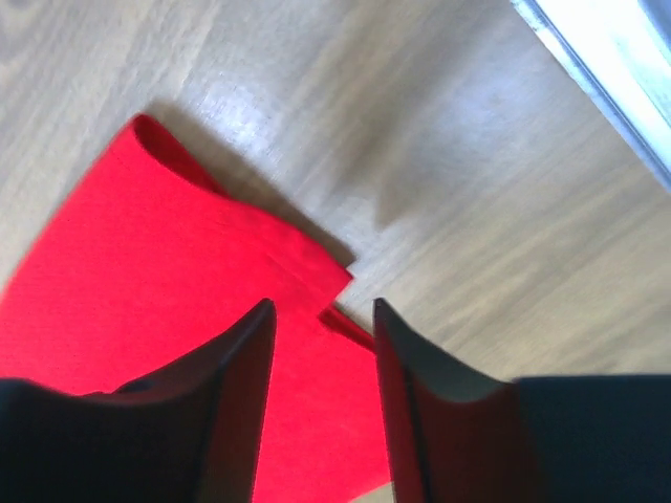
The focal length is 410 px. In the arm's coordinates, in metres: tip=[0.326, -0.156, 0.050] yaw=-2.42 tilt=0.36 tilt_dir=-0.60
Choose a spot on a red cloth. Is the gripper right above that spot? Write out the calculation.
Red cloth: at (148, 264)
Going straight down, the gripper lands at: (331, 259)
Error right in the image ≈ -0.084 m
Error up in the image ≈ -0.006 m
Image right, in the arm's axes = (cos(yaw), sin(yaw)) = (cos(-2.42), sin(-2.42)) = (-0.751, -0.661)
Image up, in the arm's axes = (-sin(yaw), cos(yaw)) = (0.661, -0.751)
Move = error right · image right + error up · image up = -0.084 · (-0.751, -0.661) + (-0.006) · (0.661, -0.751) = (0.059, 0.060) m
Goal = tip + move = (0.326, -0.156) + (0.059, 0.060) = (0.385, -0.096) m
Distance to move = √(0.059² + 0.060²) = 0.084 m
Lined up (within 0.02 m)? 0.084 ≥ 0.02, so no
